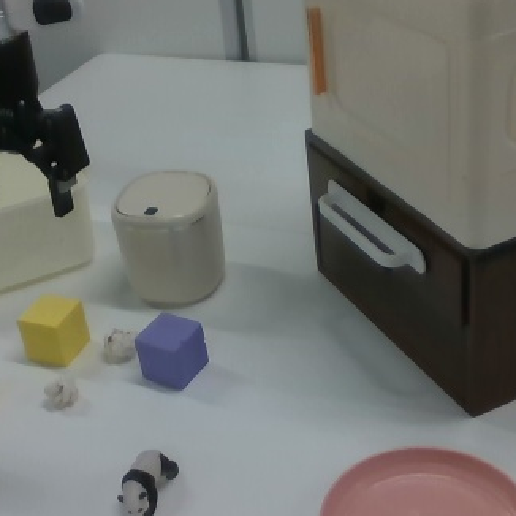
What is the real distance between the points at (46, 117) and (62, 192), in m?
0.075
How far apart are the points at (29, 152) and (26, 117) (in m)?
0.031
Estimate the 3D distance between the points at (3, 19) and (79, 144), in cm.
12.5
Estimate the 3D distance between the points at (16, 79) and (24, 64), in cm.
1.6
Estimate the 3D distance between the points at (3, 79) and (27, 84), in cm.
2.4
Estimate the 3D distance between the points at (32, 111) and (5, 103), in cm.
2.8
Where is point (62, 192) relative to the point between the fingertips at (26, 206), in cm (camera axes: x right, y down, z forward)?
4.1, -1.0, -4.3
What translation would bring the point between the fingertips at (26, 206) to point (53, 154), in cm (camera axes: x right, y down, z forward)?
3.3, -4.5, -4.1
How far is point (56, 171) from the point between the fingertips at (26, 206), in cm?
7.3
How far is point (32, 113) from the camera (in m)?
0.844
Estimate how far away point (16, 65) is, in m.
0.817
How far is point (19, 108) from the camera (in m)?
0.838
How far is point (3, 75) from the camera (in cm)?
81.2
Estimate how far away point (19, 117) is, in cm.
84.2
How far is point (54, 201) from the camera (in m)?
0.874
